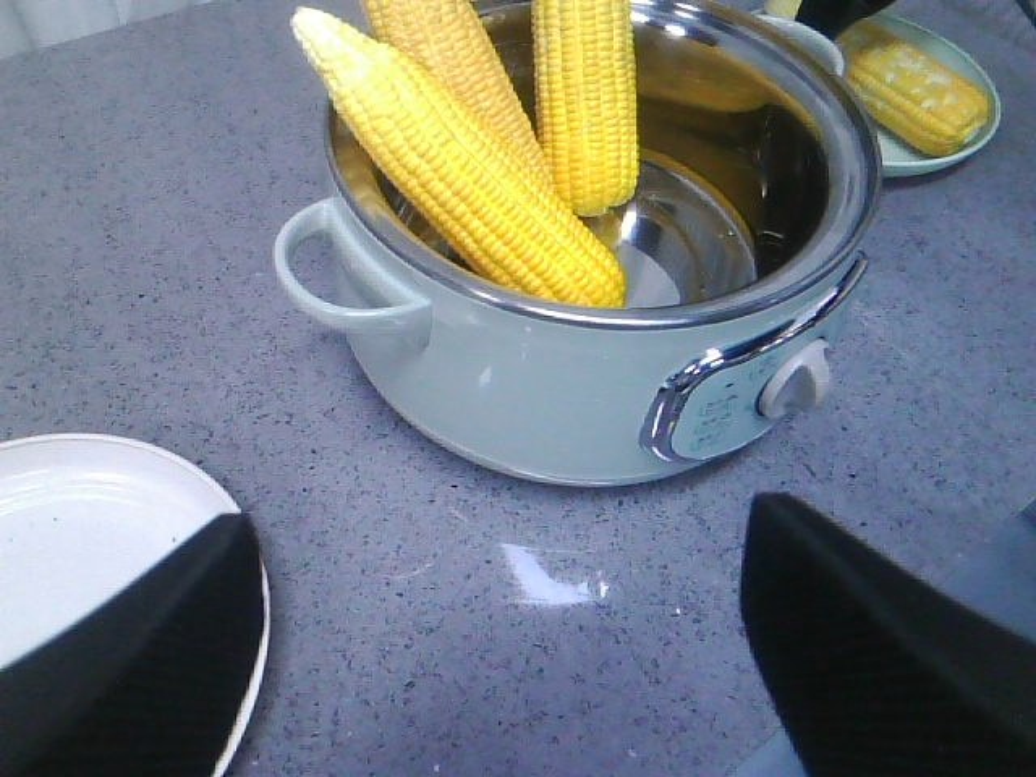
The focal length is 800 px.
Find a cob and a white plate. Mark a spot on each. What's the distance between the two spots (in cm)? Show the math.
Cob: at (505, 222), depth ≈ 34.0 cm
White plate: at (900, 161), depth ≈ 55.5 cm
Gap in the image plane ≈ 28.2 cm
Depth gap = 55.5 − 34.0 = 21.5 cm
Total distance = √(gap in the image plane² + depth gap²) = √(28.2² + 21.5²) = 35.5 cm
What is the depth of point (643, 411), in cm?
31.9
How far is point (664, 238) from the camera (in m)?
0.464
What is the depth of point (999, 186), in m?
0.564
